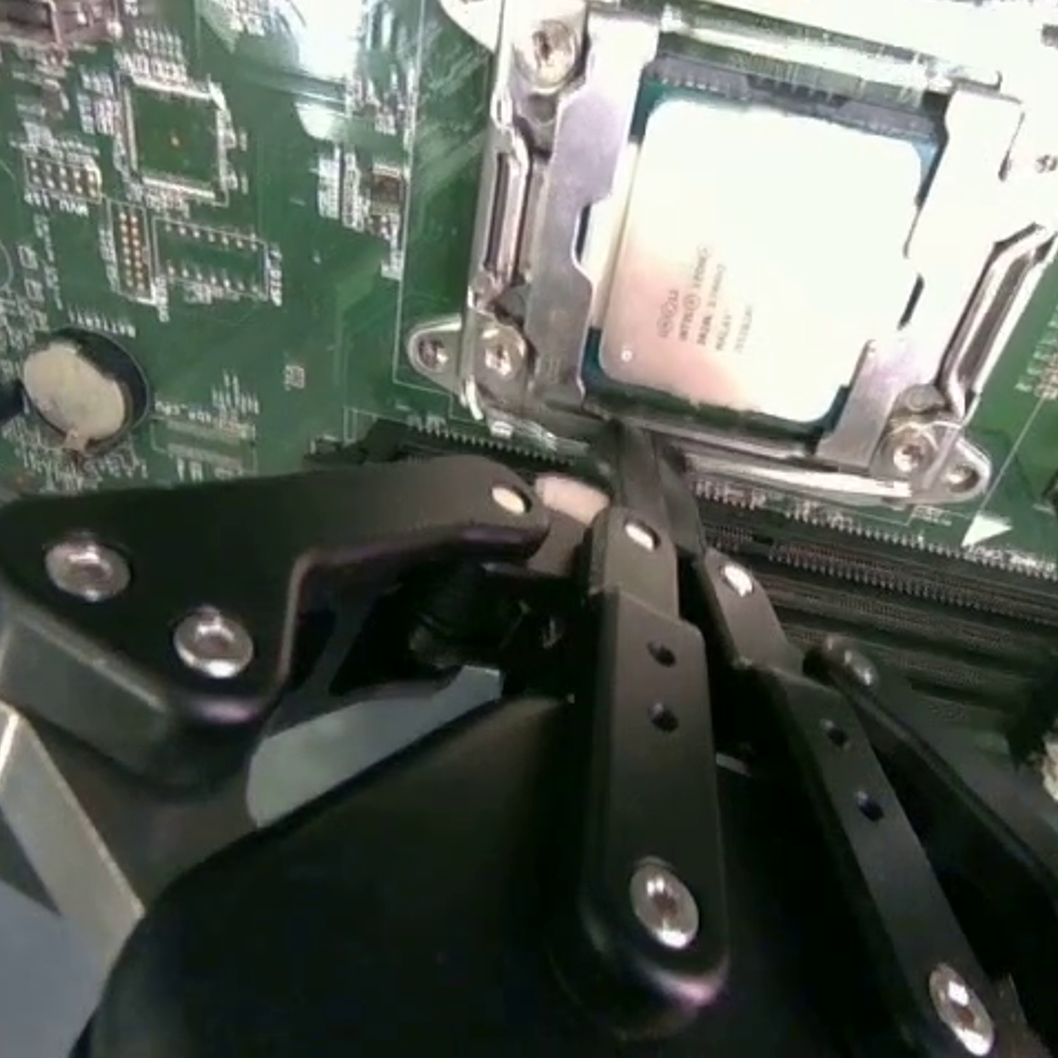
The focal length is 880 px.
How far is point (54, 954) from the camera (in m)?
0.127
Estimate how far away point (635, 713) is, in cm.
8.1
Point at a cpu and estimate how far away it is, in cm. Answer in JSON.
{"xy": [764, 258], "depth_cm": 13.0}
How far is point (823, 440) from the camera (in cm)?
14.7
